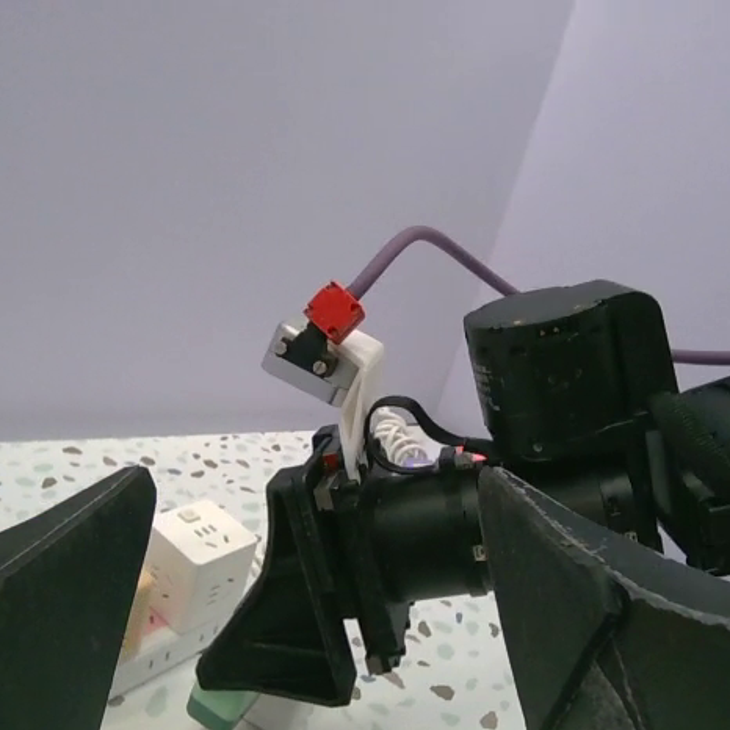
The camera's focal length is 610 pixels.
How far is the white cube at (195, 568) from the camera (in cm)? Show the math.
Actual size: about 9.2 cm
Edge pixels: (180, 633), (212, 503)
Size in the image = sqrt((212 - 180)^2 + (633 - 503)^2) = 134 px
Depth = focal length * actual size / size in the image = 610 * 9.2 / 134 = 41.9 cm
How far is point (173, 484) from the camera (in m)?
0.635
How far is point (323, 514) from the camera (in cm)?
24.6
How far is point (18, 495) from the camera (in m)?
0.545
